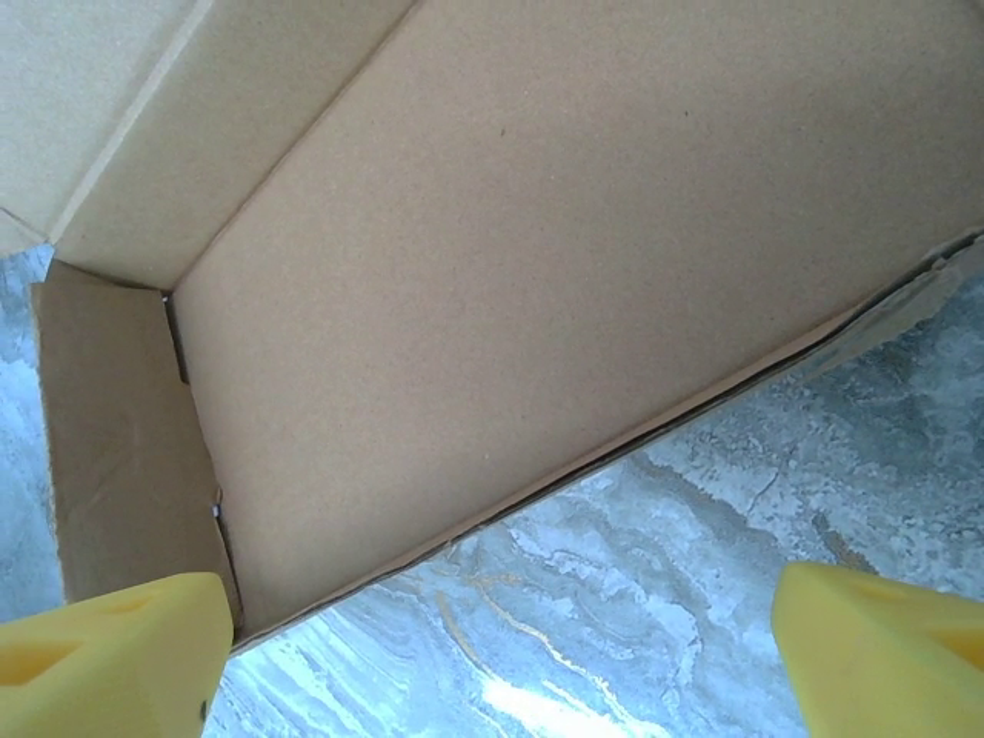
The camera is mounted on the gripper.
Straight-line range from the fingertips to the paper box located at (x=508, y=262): 0.101 meters.
